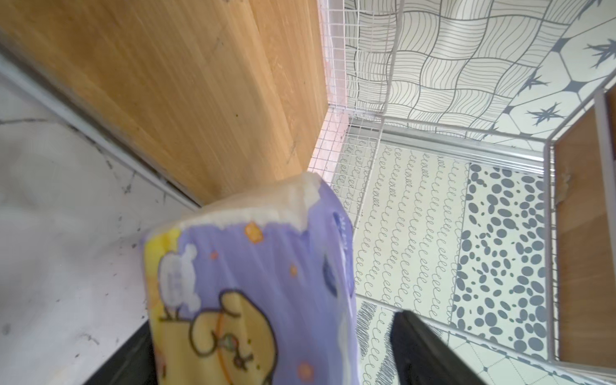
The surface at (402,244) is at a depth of 59.2 cm.
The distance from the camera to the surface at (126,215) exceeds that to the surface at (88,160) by 2.2 cm.
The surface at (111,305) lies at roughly 12.0 cm from the camera.
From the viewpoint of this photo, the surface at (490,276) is 55.2 cm away.
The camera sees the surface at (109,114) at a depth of 8.4 cm.
